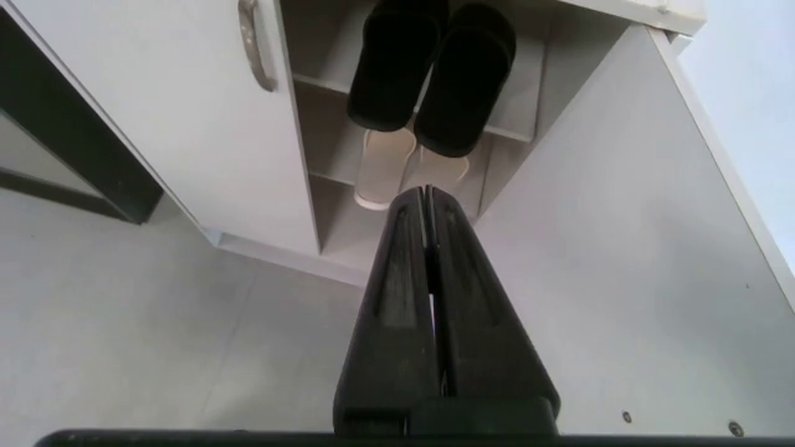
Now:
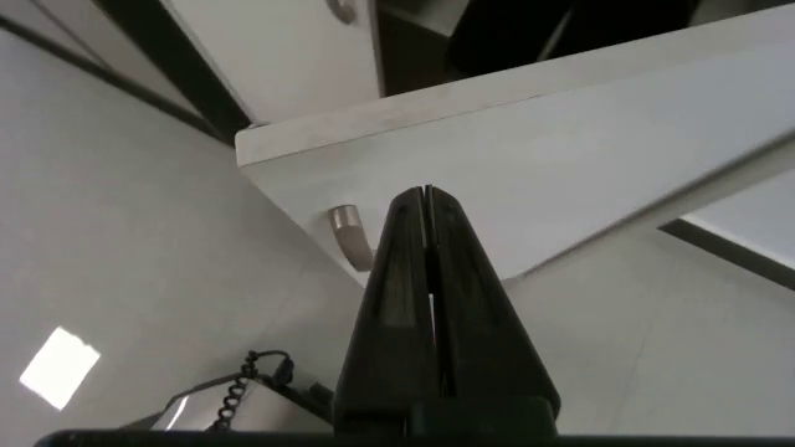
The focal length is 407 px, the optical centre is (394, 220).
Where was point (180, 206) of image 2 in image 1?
[89, 298]
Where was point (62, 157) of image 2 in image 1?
out of view
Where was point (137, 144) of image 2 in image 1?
[25, 243]
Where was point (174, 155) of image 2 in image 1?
[74, 247]
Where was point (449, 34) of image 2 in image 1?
[346, 93]
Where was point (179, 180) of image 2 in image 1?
[83, 271]
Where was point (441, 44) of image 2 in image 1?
[342, 101]
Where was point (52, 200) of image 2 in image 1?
out of view
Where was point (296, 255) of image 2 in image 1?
[227, 320]
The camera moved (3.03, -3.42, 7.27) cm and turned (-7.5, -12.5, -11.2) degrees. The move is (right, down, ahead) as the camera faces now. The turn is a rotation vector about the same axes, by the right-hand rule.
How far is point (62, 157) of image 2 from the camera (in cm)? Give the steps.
In image 1: out of view, so can't triangulate
Depth ≈ 106.5 cm
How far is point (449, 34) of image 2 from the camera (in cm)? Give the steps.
In image 1: (346, 93)
Lens distortion: small
Without the rotation = (346, 93) rotated by (7.5, 12.5, 11.2) degrees = (467, 32)
Shift in x = 467 - 449 = 18 px
Pixels from centre = 467 - 394 = 73 px
Depth = (focal length × move right - pixels from centre × move ahead) / shift = (407 × 3.03 - 73 × 7.27) / 18 = (1233.21 - 530.71) / 18 = 702.5 / 18 = 39.0 cm
